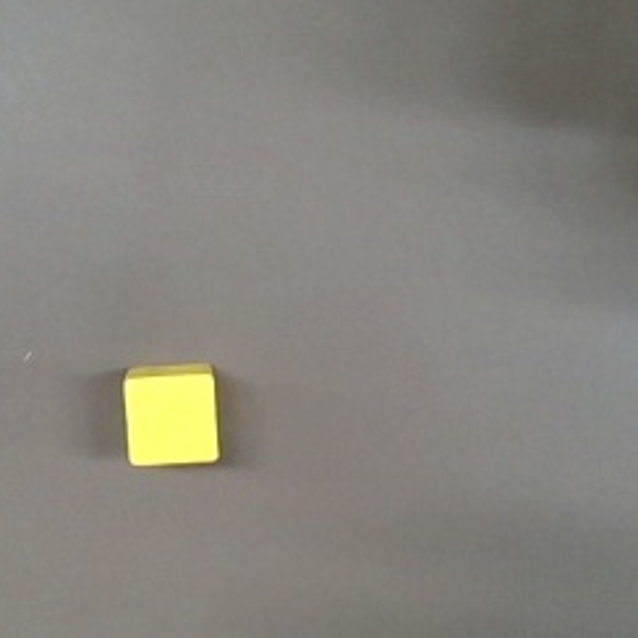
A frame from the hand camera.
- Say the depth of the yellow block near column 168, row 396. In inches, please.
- Around 22.0 inches
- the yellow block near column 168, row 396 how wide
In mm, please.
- Around 49 millimetres
